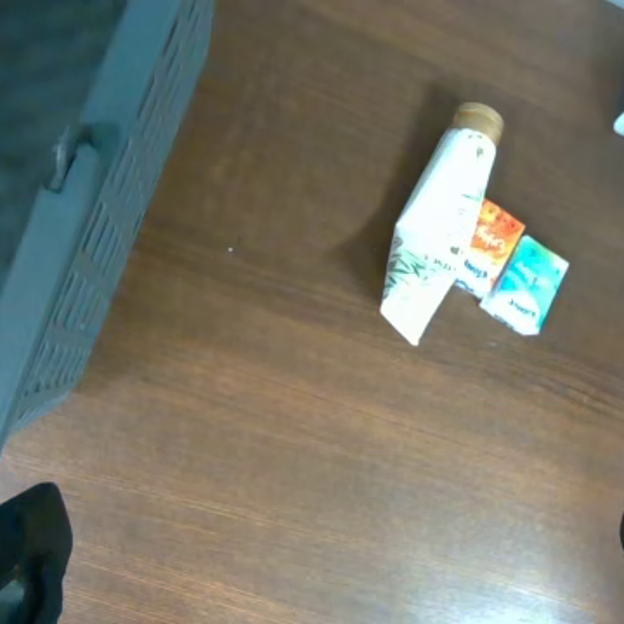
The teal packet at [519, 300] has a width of 5.0 cm.
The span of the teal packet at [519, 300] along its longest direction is 7.6 cm.
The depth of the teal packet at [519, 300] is 48.8 cm.
